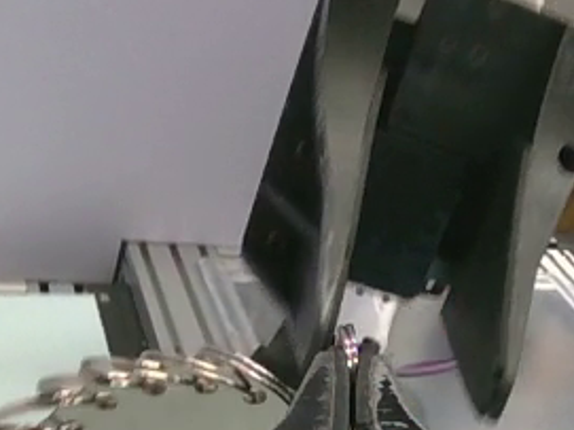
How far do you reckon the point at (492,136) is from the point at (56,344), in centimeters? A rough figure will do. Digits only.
50

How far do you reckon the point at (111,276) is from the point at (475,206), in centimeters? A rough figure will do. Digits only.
61

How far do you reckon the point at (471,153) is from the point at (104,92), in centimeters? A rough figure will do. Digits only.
51

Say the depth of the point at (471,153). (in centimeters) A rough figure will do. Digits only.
26

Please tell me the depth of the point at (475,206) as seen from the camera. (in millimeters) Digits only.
258

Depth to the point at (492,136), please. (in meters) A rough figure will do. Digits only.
0.26

